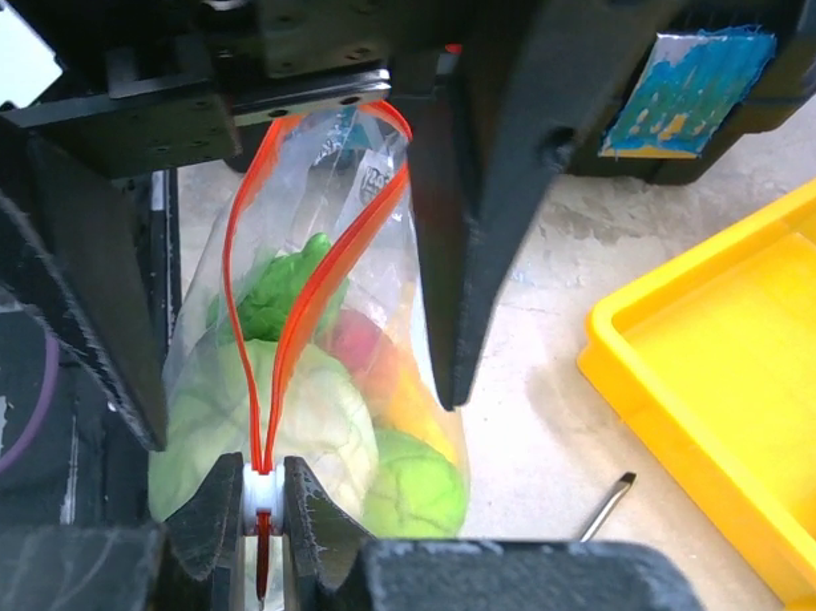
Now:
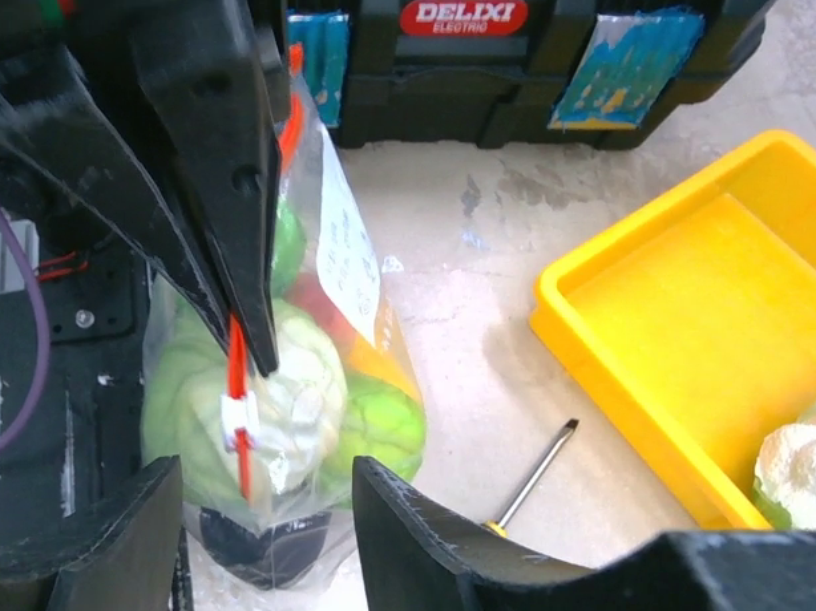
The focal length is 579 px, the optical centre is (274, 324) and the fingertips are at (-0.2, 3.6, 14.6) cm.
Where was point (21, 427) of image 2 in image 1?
[21, 452]
